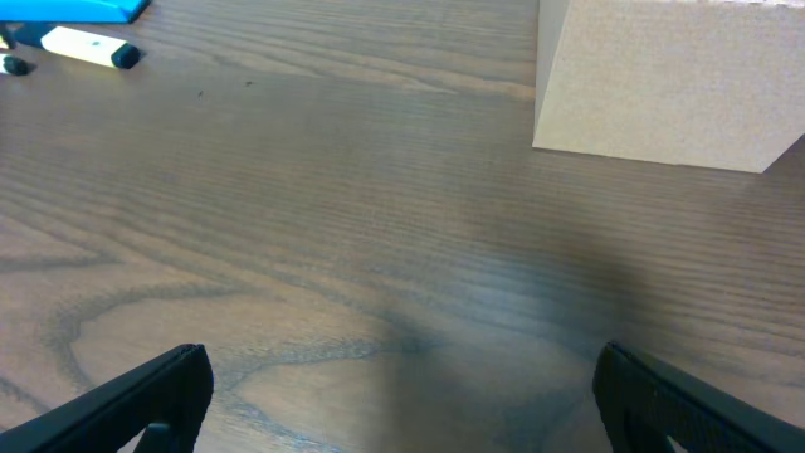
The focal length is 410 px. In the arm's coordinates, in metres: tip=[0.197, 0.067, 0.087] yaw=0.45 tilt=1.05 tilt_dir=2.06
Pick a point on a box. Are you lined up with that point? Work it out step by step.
Box: pixel (672, 76)
Spot straight below the gripper: (415, 437)
Offset right in the picture ~ 0.133 m
Offset up in the picture ~ 0.150 m
Picture right, in the arm's axes = (cos(yaw), sin(yaw)) = (cos(0.45), sin(0.45)) = (0.900, 0.435)
Picture up, in the arm's axes = (-sin(yaw), cos(yaw)) = (-0.435, 0.900)
Move = offset right * picture right + offset up * picture up = 0.133 * (0.900, 0.435) + 0.150 * (-0.435, 0.900) = (0.054, 0.193) m
Goal = tip + move = (0.197, 0.067) + (0.054, 0.193) = (0.251, 0.260) m
Length of the move = sqrt(0.054**2 + 0.193**2) = 0.200 m
Lined up (within 0.02 m)? 0.200 >= 0.02, so no
